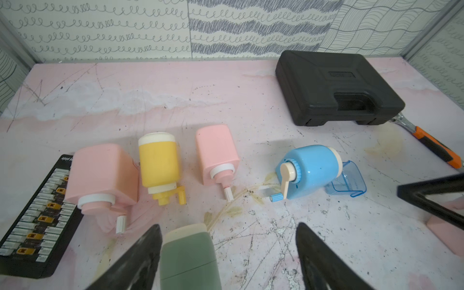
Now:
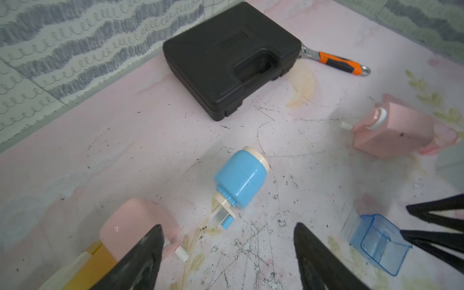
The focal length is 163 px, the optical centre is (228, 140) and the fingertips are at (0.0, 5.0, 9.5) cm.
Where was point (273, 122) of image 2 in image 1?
[345, 154]
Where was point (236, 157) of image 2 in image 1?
[317, 147]
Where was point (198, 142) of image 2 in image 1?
[273, 130]
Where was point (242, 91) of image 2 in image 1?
[334, 112]
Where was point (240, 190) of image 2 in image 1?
[312, 170]
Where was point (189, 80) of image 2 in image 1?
[292, 82]
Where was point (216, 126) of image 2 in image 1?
[293, 128]
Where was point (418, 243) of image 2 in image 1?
out of view
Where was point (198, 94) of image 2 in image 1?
[294, 95]
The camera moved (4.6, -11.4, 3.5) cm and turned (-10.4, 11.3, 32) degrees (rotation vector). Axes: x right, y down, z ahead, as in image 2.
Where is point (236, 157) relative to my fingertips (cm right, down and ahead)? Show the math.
Match in image 1: (317, 147)
Lens distortion: small
Without the rotation = (317, 147) rotated by (10.4, -11.3, -32) degrees = (265, 82)
Shift in y = 82 − 157 = -75 px
Pixels from centre = 82 − 140 = -58 px
Depth = (focal length × move down − pixels from centre × move ahead) / shift = (163 × (-11.4) − (-58) × 3.5) / (-75) = (-1858.2 − (-203)) / (-75) = -1655.2 / (-75) = 22.1 cm
Right of the camera = (x − centre x) × depth / focal length = (236 − 228) × 22.1 / 163 = 1.1 cm
Down from the camera = (y − centre y) × depth / focal length = (157 − 140) × 22.1 / 163 = 2.3 cm
Offset = (right, down, depth) − fingertips = (1.1, 2.3, 22.1) − (0.0, 5.0, 9.5) = (1.1, -2.7, 12.6) cm
If I closed now, would that point be between the fingertips? no
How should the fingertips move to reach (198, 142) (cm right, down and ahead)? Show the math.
Match in image 1: (273, 130)
Lens distortion: small
Without the rotation = (273, 130) rotated by (10.4, -11.3, -32) degrees = (222, 88)
Shift in y = 88 − 142 = -54 px
Pixels from centre = 88 − 140 = -52 px
Depth = (focal length × move down − pixels from centre × move ahead) / shift = (163 × (-11.4) − (-52) × 3.5) / (-54) = (-1858.2 − (-182)) / (-54) = -1676.2 / (-54) = 31.0 cm
Right of the camera = (x − centre x) × depth / focal length = (198 − 228) × 31.0 / 163 = -5.7 cm
Down from the camera = (y − centre y) × depth / focal length = (142 − 140) × 31.0 / 163 = 0.4 cm
Offset = (right, down, depth) − fingertips = (-5.7, 0.4, 31.0) − (0.0, 5.0, 9.5) = (-5.7, -4.6, 21.5) cm
If I closed now, would that point be between the fingertips? no
